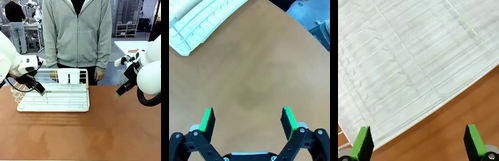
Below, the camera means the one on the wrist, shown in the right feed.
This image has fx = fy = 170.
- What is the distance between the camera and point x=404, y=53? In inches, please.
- Roughly 12.2 in.
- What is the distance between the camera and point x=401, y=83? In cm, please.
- Roughly 30.2 cm.
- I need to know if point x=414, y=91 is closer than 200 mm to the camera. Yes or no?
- No.
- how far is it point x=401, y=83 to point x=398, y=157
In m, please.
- Roughly 0.138 m.
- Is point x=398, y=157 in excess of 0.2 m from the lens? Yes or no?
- Yes.
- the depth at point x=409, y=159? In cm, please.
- Roughly 28.5 cm.
